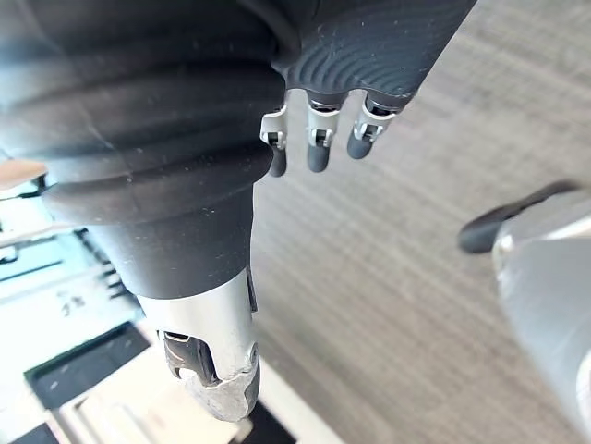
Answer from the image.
Prompt: Pick the farther one: pixel (300, 22) or pixel (150, 352).
Response: The more distant is pixel (150, 352).

Prompt: Pixel (381, 181) farther than pixel (237, 188) by? Answer in millimeters.
Response: Roughly 562mm.

Prompt: Is the distance from the camera to pixel (50, 378) smaller than the distance from the camera to pixel (261, 115)? Return a boolean.
Response: False

Prompt: Tell me if pixel (220, 259) is nearer to the camera than 90mm. Return a boolean.
Response: True

Prompt: Tell me how far it is between pixel (261, 115) and pixel (220, 259). Answer in millimeters.
Response: Around 34mm.

